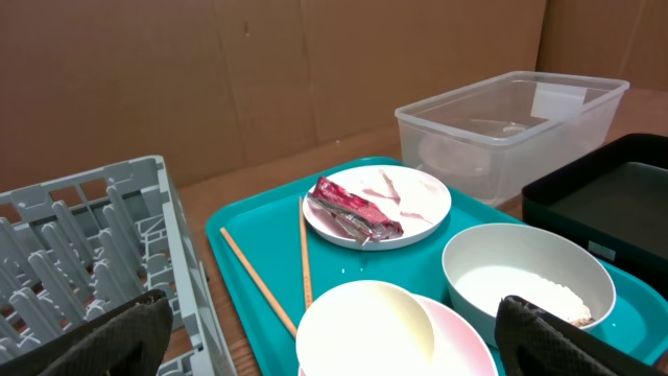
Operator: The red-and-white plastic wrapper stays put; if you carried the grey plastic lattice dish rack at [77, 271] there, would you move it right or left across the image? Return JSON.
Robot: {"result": "right"}
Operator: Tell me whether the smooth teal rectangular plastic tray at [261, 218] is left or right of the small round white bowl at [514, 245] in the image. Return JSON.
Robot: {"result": "left"}
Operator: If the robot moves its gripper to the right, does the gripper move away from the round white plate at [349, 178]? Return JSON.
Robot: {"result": false}
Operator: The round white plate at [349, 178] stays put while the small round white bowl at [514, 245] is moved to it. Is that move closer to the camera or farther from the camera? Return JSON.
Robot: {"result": "farther"}
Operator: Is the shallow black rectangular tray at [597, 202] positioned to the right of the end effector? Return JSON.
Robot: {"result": true}
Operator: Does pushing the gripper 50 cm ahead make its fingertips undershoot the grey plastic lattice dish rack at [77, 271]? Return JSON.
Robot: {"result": false}
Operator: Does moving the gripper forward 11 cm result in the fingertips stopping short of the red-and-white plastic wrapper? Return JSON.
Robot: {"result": true}
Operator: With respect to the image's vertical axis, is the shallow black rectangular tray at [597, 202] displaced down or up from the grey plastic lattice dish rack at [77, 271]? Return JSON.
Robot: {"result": "up"}
